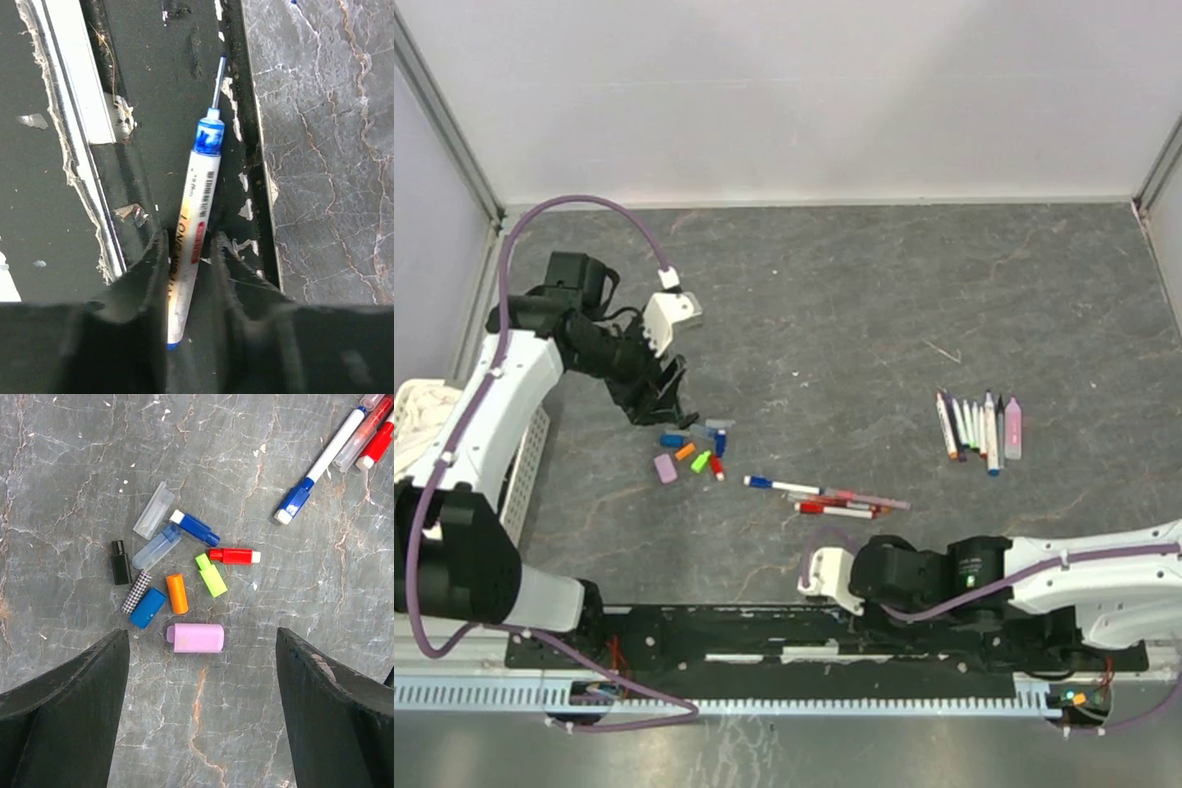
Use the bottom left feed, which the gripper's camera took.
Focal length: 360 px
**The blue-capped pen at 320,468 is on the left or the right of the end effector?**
Right

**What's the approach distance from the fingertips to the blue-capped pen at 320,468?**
~17.3 cm

